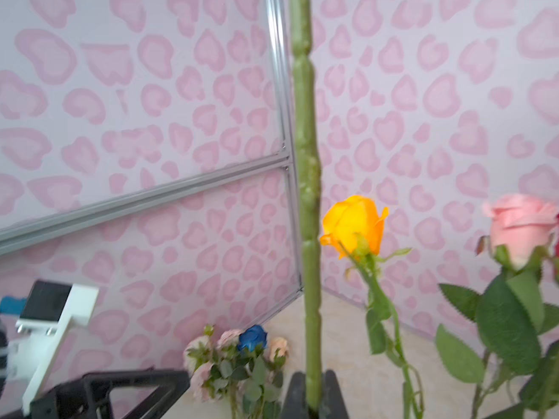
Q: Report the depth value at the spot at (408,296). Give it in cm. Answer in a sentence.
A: In this image, the depth of the spot at (408,296) is roughly 68.5 cm.
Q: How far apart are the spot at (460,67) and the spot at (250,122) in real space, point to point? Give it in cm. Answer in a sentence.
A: Measured point to point, the spot at (460,67) and the spot at (250,122) are 47.7 cm apart.
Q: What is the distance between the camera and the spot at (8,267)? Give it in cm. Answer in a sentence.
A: Along the camera's viewing axis, the spot at (8,267) is 51.1 cm out.
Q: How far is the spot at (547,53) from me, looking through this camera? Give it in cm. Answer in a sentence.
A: The distance between the lens and the spot at (547,53) is 39.7 cm.
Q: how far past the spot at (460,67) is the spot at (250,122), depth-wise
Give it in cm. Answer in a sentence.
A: With the spot at (460,67) set to zero depth, the spot at (250,122) sits at 27.2 cm.
